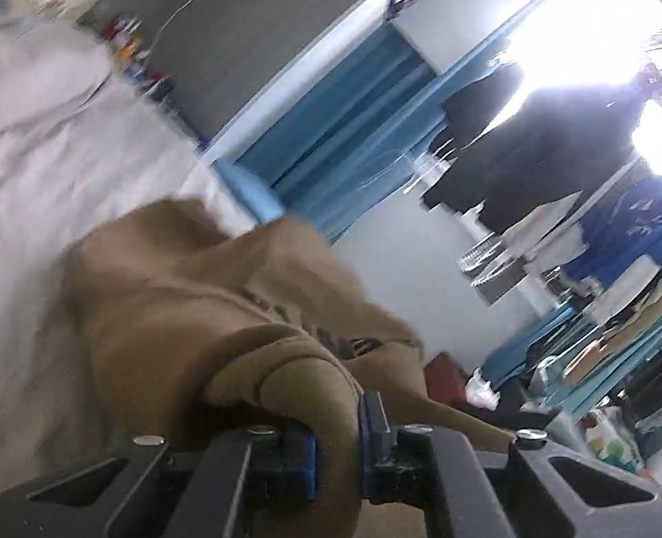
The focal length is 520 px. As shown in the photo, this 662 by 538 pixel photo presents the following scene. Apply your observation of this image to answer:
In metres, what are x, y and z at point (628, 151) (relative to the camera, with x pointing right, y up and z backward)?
(1.218, 0.495, -1.842)

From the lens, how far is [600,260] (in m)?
1.645

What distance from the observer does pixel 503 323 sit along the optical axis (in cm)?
257.8

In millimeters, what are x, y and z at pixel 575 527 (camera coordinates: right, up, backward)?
(35, -36, -61)

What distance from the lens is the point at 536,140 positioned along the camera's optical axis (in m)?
1.506

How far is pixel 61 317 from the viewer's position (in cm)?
41.0

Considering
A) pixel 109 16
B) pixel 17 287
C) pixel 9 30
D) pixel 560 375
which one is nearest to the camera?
pixel 17 287

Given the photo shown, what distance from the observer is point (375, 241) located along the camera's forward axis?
2502mm

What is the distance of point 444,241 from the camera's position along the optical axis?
98.03 inches

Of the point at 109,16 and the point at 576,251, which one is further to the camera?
the point at 576,251

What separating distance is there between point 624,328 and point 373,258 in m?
1.250

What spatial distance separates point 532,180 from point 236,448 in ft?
5.293

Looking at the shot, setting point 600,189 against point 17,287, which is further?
point 600,189

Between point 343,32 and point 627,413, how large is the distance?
6.135 feet

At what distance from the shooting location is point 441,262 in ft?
8.244

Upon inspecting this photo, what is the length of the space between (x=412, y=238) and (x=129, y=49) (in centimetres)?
161.0

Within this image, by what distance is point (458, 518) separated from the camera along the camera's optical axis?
6.7 cm
